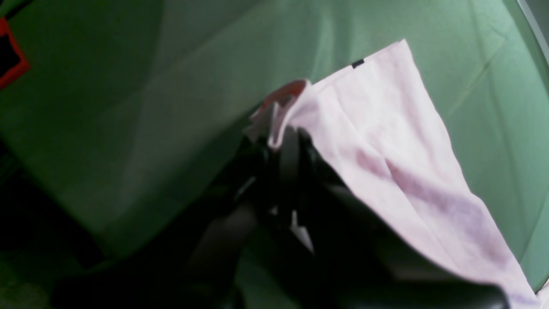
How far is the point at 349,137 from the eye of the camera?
0.784ft

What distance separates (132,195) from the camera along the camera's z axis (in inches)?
6.79

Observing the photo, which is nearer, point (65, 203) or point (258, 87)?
point (65, 203)

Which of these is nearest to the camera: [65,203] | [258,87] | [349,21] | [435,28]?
[65,203]

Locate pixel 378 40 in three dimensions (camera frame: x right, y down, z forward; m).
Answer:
(0.116, -0.136, 0.271)

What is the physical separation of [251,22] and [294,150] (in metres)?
0.176

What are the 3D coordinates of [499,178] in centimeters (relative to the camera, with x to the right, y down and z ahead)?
(29.9, 2.9, 31.1)

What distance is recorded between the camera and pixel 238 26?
21.6 cm

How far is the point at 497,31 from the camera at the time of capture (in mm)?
356

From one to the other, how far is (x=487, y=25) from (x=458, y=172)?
25.0cm

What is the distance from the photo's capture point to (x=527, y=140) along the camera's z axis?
1.128ft

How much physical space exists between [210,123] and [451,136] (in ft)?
0.943

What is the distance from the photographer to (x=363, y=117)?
248 millimetres

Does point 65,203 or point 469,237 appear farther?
point 469,237

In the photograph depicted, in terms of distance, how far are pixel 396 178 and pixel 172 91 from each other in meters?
0.236

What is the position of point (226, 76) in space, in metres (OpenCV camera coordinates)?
(-0.047, -0.072, 0.207)

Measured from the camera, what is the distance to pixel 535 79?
375mm

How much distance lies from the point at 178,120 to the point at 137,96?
0.117 ft

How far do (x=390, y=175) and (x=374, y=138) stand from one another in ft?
0.143

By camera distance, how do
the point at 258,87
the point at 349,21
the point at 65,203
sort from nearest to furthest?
1. the point at 65,203
2. the point at 258,87
3. the point at 349,21

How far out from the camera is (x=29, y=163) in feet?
0.509

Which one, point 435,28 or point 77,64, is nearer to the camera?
point 77,64

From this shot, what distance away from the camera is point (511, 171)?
0.321m
